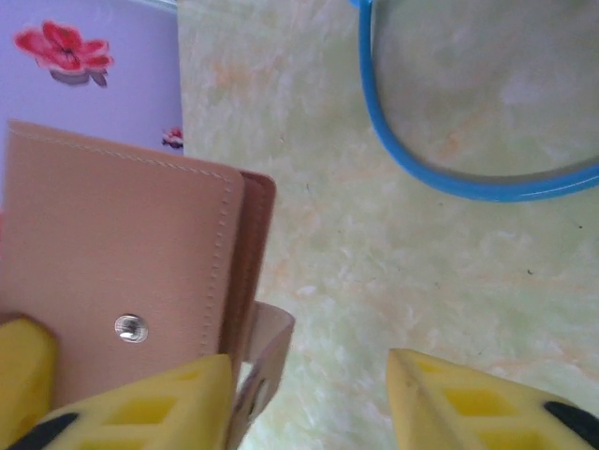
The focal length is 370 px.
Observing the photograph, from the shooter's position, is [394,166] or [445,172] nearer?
[445,172]

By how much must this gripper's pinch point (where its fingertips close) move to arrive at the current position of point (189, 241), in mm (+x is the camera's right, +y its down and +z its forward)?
(-31, -32, 3)

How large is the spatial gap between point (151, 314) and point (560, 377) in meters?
0.181

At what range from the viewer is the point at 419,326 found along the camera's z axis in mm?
229

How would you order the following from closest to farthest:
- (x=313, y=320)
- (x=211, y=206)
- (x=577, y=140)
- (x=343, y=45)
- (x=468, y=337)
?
1. (x=211, y=206)
2. (x=577, y=140)
3. (x=468, y=337)
4. (x=343, y=45)
5. (x=313, y=320)

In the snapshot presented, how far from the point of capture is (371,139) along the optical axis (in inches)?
9.94

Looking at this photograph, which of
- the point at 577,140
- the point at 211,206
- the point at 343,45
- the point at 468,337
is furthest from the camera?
the point at 343,45

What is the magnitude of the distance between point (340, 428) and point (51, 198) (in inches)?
11.07

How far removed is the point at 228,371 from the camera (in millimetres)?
81

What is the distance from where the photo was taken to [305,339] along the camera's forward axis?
0.329 m

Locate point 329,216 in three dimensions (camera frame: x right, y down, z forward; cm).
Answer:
(2.2, -0.8, 29.2)

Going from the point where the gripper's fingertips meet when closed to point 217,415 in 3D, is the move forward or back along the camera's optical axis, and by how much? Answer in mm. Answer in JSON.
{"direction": "back", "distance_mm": 21}

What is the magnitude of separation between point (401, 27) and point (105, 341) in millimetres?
232

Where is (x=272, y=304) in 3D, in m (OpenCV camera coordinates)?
(-0.030, 0.080, 0.371)

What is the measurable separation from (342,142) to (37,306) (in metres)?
0.218

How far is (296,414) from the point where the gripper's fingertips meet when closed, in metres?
0.294

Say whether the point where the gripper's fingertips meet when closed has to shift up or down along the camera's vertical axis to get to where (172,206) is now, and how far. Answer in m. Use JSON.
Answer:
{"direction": "up", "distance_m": 0.041}

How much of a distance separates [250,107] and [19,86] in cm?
35.8

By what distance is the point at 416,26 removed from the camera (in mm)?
218

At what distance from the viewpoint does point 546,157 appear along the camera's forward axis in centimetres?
16.7

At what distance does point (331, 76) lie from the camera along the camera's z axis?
0.280 metres

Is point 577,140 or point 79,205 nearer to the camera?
point 79,205

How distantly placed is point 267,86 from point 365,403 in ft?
0.963

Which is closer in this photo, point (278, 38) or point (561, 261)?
point (561, 261)

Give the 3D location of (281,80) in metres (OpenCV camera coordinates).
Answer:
(-0.019, -0.134, 0.336)

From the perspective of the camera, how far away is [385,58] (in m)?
0.238

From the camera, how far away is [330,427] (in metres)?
0.307
